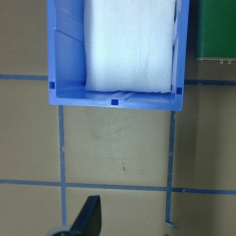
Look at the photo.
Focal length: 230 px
move needed by the fingertips to reach the blue bin at pixel (115,101), gripper frame
Give it in millimeters. Answer: 66 mm left, then 63 mm up, then 184 mm forward
